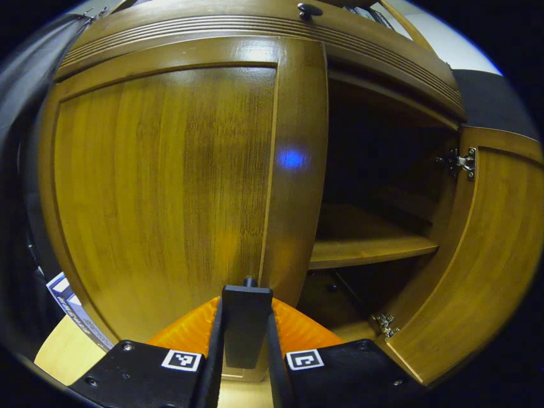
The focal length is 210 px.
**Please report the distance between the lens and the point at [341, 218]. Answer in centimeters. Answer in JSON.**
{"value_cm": 34.8}

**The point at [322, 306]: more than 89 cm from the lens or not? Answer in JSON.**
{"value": false}

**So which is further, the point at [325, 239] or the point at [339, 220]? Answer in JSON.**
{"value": "point at [339, 220]"}

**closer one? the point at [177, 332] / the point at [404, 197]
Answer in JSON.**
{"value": "point at [177, 332]"}

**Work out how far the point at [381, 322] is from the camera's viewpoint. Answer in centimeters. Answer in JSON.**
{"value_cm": 32.1}

